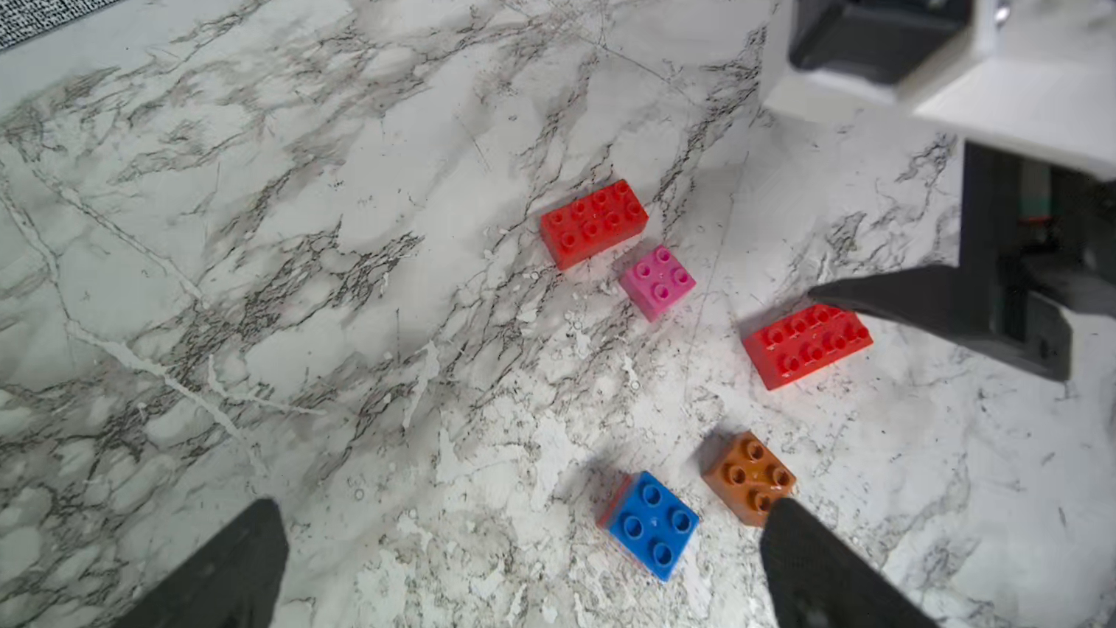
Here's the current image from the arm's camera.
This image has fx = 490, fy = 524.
Query: Please state how far the pink brick at 657,280 has to travel left/right, up/down and forward/back, in directions relative to the camera, to get to the blue brick at 653,522.
Result: 2.1 centimetres to the left / 9.9 centimetres down / 6.5 centimetres back
Query: Is the width of the pink brick at 657,280 greater than 2 centimetres? Return a boolean.
Result: true
Query: As the frame is displayed, does the pink brick at 657,280 sit down or up from the orange brick at 751,477?
Result: up
